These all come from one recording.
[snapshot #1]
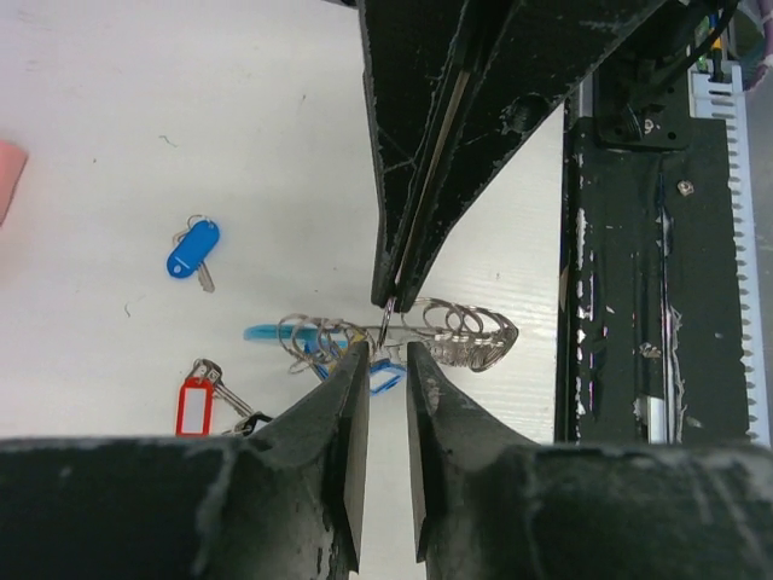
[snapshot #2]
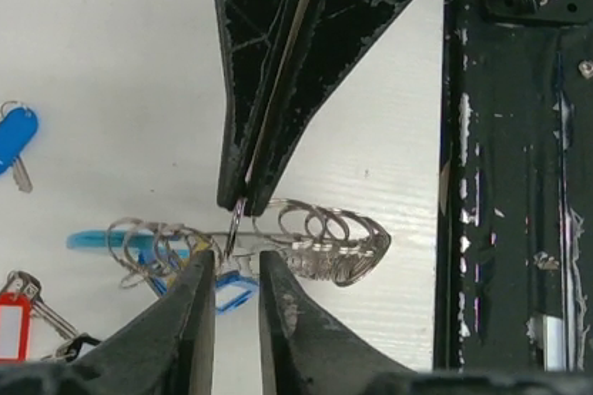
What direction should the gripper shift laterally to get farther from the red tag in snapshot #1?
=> Right
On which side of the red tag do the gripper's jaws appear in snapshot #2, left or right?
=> Right
